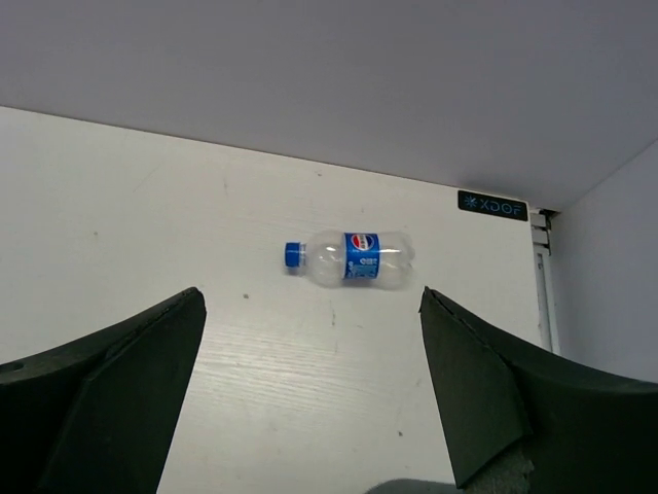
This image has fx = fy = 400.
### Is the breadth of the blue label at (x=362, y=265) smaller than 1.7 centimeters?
nope

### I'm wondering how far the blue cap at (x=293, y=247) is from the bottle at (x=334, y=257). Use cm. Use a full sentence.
The segment joining the bottle at (x=334, y=257) and the blue cap at (x=293, y=247) has a length of 5.1 centimeters.

